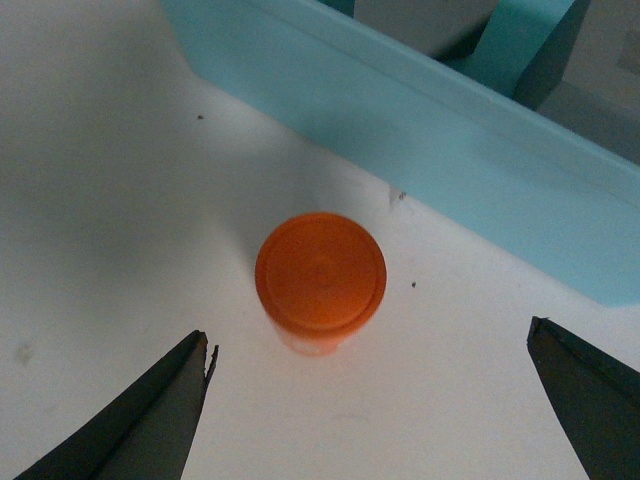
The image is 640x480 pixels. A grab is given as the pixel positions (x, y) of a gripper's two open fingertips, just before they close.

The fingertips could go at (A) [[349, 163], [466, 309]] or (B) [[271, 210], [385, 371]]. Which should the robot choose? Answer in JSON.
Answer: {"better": "B", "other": "misses"}

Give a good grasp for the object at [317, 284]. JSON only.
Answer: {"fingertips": [[235, 277], [398, 309]]}

